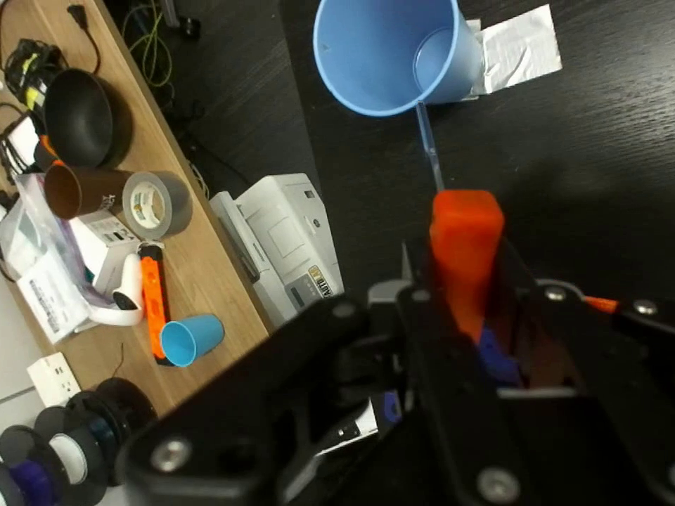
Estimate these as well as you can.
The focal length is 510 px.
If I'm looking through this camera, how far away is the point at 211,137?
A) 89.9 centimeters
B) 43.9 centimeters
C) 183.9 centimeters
C

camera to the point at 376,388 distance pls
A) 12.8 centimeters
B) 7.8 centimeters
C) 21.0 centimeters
A

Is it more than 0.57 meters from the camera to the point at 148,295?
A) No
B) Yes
B

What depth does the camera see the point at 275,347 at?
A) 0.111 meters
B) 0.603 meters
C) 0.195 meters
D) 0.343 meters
A

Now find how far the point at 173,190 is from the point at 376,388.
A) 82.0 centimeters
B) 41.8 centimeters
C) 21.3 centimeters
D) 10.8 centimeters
A

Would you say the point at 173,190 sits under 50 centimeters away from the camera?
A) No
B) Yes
A

